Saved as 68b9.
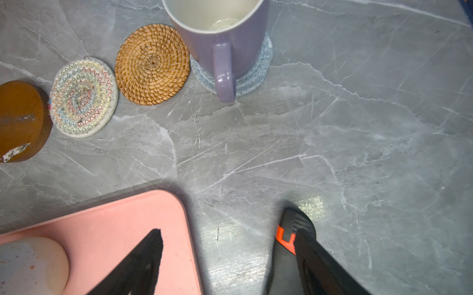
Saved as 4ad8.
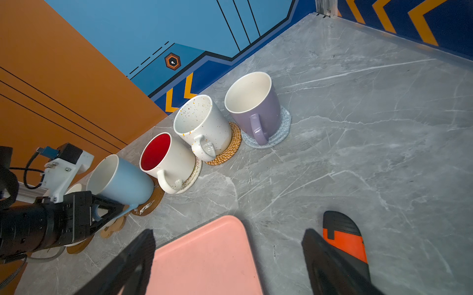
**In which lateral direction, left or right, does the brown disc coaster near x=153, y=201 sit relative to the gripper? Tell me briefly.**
Left, that's it.

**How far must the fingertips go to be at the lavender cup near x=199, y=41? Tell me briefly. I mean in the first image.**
13.1 centimetres from the fingertips.

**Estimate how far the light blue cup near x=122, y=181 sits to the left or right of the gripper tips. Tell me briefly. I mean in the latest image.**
20.6 centimetres to the left, more or less.

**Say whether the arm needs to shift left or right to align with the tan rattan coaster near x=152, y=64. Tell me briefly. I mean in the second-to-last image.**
Looks like left.

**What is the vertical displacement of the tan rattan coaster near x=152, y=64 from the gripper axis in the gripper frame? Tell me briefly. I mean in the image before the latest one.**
7.6 centimetres up relative to the gripper axis.

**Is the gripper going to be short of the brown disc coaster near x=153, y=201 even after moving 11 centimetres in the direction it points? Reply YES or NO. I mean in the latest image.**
YES

